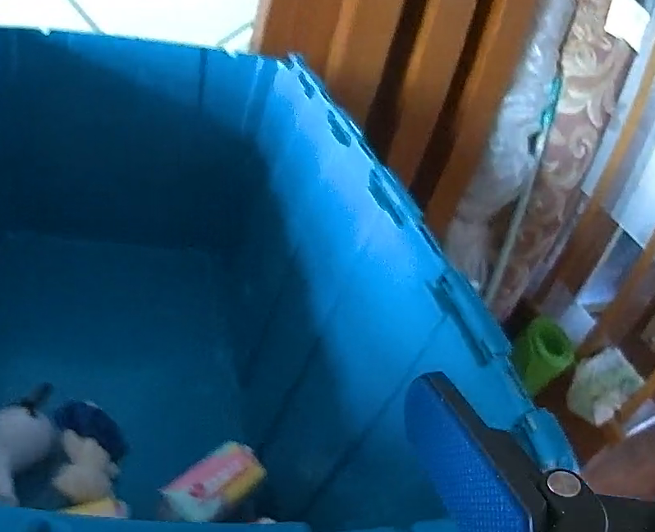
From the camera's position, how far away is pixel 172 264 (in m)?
0.653

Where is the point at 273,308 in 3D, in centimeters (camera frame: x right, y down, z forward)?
(-5.1, 4.1, 49.0)

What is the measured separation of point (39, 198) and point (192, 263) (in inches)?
8.81

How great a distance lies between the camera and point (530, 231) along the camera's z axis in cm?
107.9

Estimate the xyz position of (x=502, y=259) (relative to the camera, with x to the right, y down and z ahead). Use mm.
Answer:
(396, -10, 1095)

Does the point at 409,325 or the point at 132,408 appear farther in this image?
the point at 132,408

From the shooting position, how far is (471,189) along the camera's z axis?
1016 mm

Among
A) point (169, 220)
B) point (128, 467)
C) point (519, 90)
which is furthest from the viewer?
point (519, 90)

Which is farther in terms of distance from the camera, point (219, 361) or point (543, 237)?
point (543, 237)

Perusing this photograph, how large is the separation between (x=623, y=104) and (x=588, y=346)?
573mm

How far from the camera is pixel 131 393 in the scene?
0.481 m

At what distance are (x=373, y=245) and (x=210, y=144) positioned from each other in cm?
35.2

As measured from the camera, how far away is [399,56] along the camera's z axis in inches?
31.95

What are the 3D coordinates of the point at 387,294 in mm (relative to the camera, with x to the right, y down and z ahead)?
(38, 18, 318)

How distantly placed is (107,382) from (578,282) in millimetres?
1218

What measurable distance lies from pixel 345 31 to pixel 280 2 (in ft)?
0.356

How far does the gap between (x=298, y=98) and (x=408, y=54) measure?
1.266ft

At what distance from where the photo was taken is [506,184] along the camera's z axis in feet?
3.279

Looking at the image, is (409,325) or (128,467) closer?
(409,325)

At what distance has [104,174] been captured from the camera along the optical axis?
590 mm

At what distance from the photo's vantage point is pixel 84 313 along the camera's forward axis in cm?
53.3

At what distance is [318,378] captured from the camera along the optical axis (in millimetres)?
380

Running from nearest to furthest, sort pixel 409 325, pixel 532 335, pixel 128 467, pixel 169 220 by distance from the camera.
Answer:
pixel 409 325, pixel 128 467, pixel 169 220, pixel 532 335
